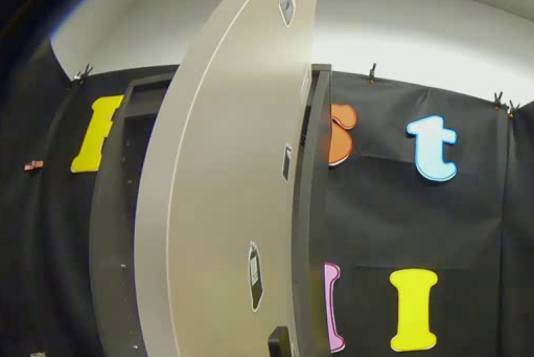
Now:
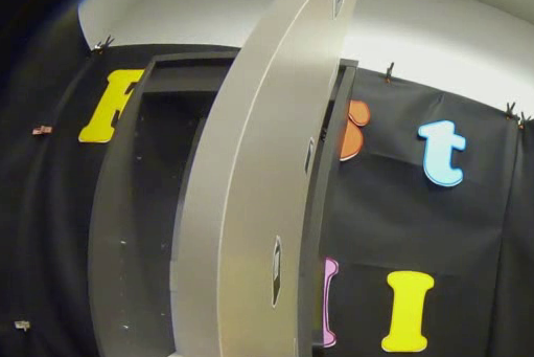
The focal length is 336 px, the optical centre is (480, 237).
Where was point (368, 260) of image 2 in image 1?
[368, 261]
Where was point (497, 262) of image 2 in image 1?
[500, 253]
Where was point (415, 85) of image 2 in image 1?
[399, 83]
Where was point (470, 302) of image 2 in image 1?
[476, 295]
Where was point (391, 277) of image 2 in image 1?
[394, 277]
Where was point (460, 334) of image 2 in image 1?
[468, 328]
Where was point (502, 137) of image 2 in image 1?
[492, 128]
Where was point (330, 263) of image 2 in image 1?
[330, 267]
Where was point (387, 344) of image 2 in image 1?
[396, 344]
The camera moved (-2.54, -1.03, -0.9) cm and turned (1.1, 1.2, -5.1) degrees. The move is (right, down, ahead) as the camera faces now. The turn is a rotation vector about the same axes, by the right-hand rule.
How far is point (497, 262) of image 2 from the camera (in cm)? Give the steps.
Same point in image 1: (500, 253)
Lens distortion: small
Corrected for the turn = (500, 253) rotated by (-1.1, -1.2, 5.1) degrees = (491, 261)
Parallax in x = 491 - 497 = -6 px, too small to triangulate
Depth by eye ~ 132.9 cm
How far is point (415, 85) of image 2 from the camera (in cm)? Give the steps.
Same point in image 1: (399, 83)
Lens distortion: too large to triangulate
Depth by eye ~ 120.7 cm
